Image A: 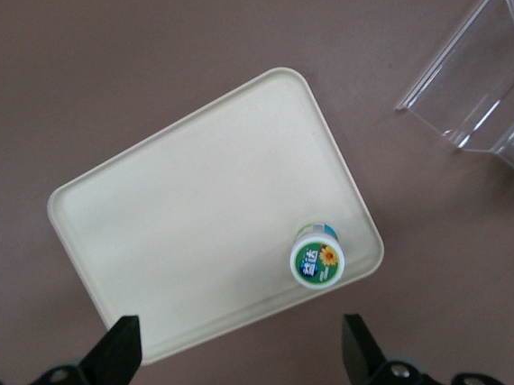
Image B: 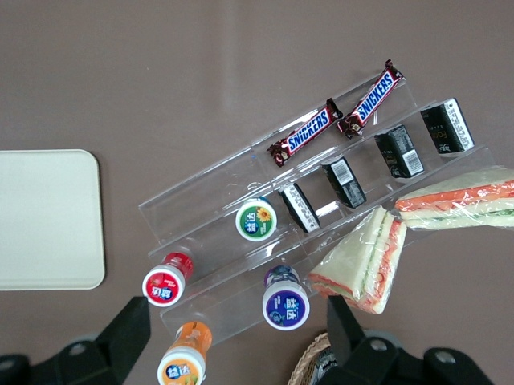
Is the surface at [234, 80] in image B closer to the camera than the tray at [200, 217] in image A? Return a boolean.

False

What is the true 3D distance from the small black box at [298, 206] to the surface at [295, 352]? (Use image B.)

~333mm.

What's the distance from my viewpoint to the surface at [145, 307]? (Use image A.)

~455mm.

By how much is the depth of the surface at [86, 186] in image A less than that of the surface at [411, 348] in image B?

137mm.

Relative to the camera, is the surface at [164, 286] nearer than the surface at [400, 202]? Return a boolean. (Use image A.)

False

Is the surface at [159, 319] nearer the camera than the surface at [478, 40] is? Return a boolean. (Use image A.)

False

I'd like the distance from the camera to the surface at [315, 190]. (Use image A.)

~400mm.

